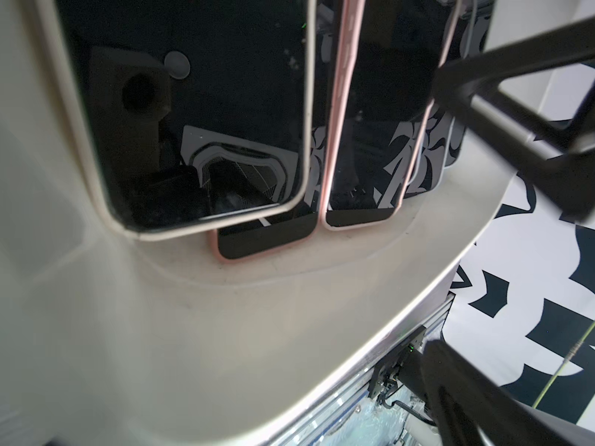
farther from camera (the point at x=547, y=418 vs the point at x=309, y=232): the point at x=547, y=418
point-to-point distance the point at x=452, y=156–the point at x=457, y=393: 0.234 m
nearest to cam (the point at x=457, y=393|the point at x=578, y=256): the point at x=457, y=393
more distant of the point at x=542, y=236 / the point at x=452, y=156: the point at x=542, y=236
